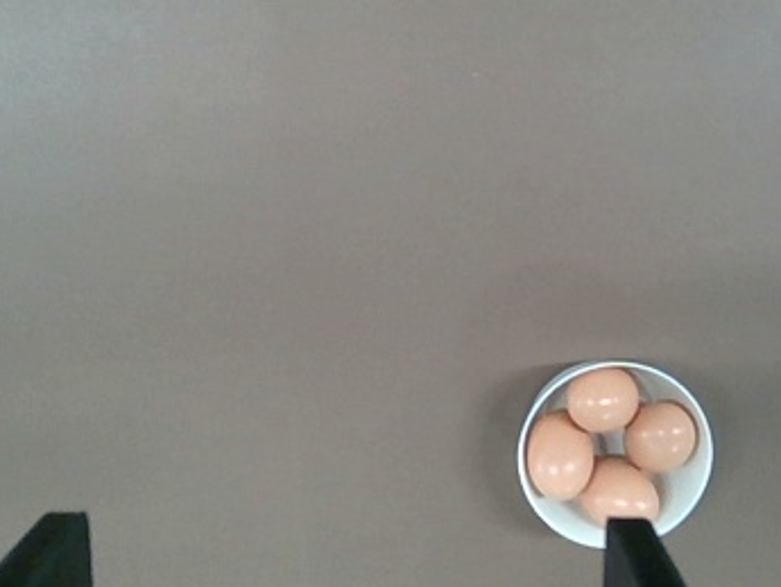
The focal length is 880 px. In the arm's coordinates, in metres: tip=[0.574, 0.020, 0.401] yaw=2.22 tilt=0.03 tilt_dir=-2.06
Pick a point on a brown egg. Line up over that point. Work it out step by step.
Brown egg: pixel (560, 449)
Where the gripper would land: (397, 255)
Offset right in the picture ≈ 0.097 m
Offset up in the picture ≈ -0.114 m
Picture right, in the arm's axes = (cos(yaw), sin(yaw)) = (cos(2.22), sin(2.22)) = (-0.605, 0.797)
Picture up, in the arm's axes = (-sin(yaw), cos(yaw)) = (-0.797, -0.605)
Move = offset right * picture right + offset up * picture up = 0.097 * (-0.605, 0.797) + (-0.114) * (-0.797, -0.605) = (0.032, 0.146) m
Target = tip + move = (0.574, 0.020) + (0.032, 0.146) = (0.606, 0.166) m
Distance to move = sqrt(0.032^2 + 0.146^2) = 0.149 m
Already lined up (within 0.02 m)? 0.149 >= 0.02, so no
